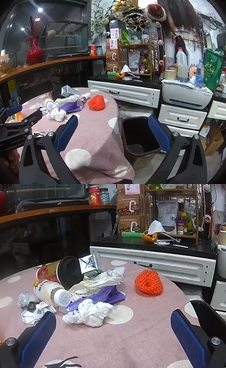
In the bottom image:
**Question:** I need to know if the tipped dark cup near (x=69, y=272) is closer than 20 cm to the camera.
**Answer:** No.

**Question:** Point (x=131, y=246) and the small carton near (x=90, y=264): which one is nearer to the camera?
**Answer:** The small carton near (x=90, y=264).

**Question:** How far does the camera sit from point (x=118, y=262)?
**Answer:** 63.5 cm.

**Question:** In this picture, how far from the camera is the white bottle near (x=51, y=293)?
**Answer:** 31.0 cm.

